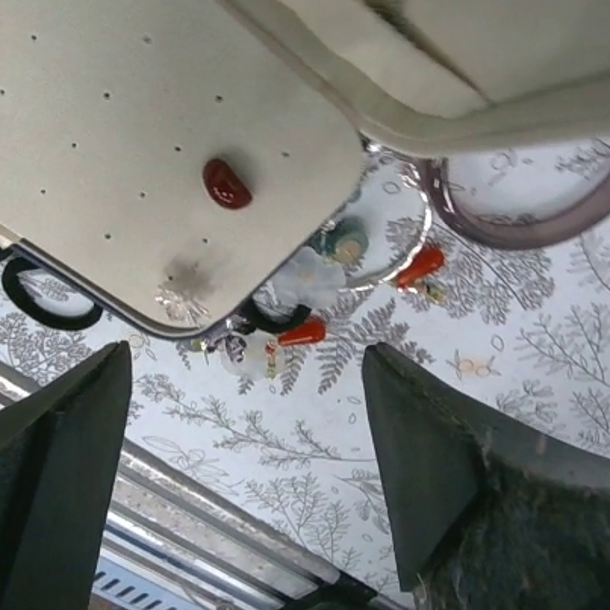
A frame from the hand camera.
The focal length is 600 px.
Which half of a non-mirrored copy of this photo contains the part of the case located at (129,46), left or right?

left

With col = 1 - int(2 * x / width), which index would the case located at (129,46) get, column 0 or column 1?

column 1

